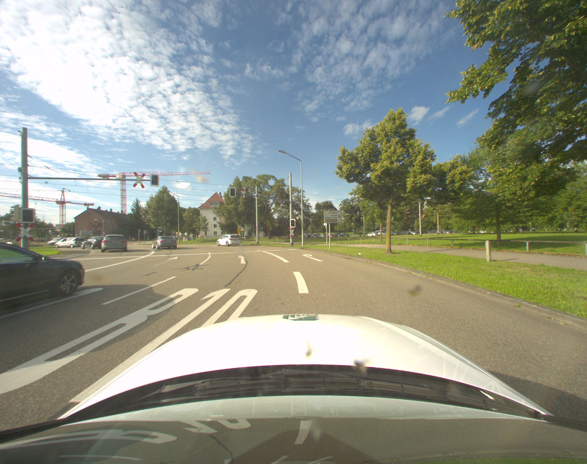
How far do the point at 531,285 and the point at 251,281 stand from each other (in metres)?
7.42

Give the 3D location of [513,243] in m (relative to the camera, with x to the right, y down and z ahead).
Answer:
(15.64, 0.90, 15.94)

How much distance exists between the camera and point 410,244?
2080 cm

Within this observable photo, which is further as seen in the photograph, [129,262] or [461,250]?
[461,250]

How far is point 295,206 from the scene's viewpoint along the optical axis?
52299 mm

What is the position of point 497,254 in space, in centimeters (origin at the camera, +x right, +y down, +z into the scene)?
(1085, 129, 1192)

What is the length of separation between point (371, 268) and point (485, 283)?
12.4 feet

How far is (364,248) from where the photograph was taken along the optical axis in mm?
19225

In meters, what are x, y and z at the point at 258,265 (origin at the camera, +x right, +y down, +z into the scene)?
(-1.86, 1.64, 10.47)

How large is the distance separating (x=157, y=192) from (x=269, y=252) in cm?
4058

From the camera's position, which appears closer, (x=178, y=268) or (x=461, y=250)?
(x=178, y=268)

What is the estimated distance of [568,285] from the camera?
17.1 ft

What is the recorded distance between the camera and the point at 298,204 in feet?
180

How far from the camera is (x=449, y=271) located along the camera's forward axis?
748cm

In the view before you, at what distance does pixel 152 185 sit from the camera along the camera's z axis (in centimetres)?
1854

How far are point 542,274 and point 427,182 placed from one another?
585cm

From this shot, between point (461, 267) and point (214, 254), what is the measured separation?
14733 millimetres

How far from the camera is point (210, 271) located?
868cm

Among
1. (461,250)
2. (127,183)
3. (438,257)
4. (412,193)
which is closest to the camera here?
(438,257)

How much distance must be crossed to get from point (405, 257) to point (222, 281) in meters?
10.0

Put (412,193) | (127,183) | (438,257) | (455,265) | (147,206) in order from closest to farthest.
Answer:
(455,265), (438,257), (412,193), (127,183), (147,206)

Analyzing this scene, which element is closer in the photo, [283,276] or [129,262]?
[283,276]

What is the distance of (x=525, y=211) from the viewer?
45.9 ft
